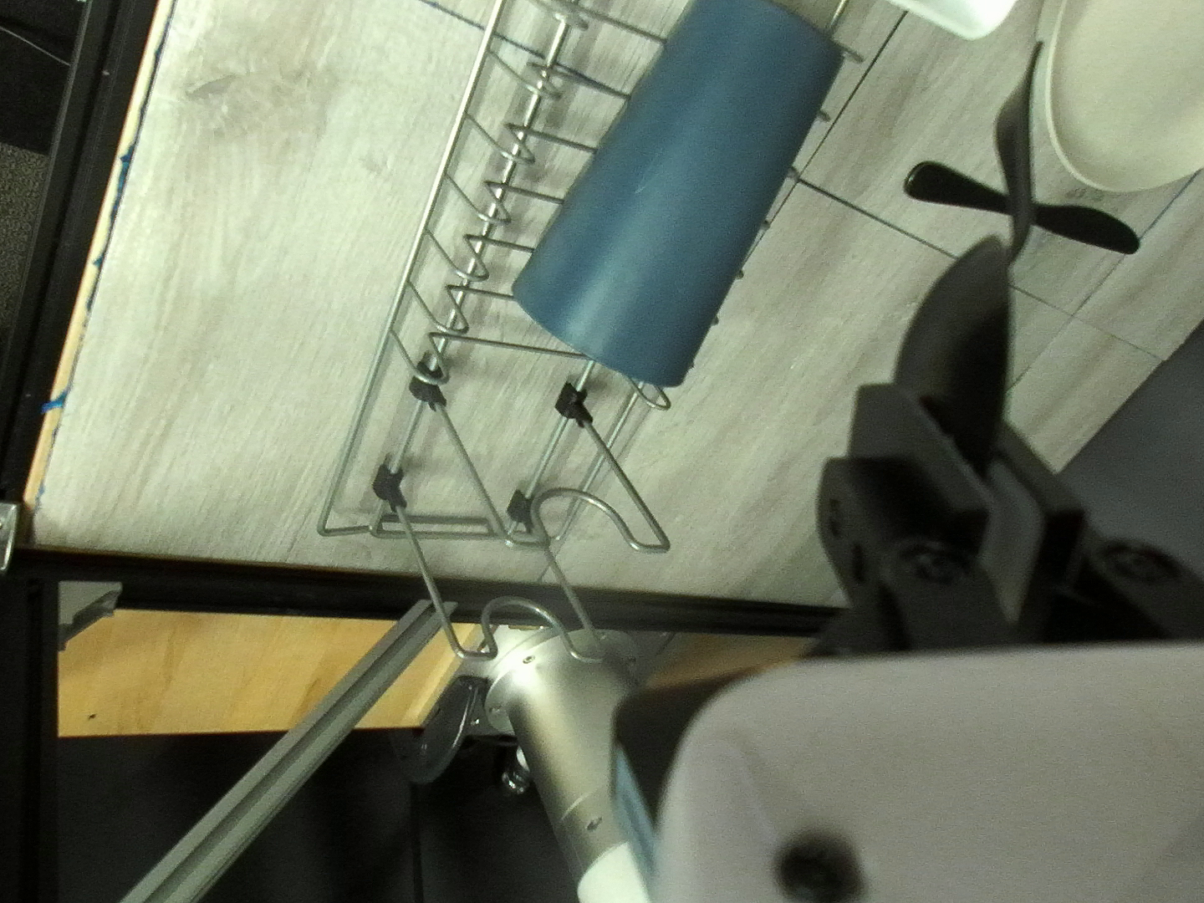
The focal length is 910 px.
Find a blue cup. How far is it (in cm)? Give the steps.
Pixel: (625, 280)
Endpoints: (606, 134), (759, 226)
Apparent size = √((759 - 606)² + (226 - 134)²) = 179 px
True size ≈ 6.5 cm
Depth = focal length × true size / apparent size = 910 × 6.5 / 179 = 33.0 cm
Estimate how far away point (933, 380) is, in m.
0.15
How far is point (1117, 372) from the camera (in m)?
0.73
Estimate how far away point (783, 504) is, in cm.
67.0
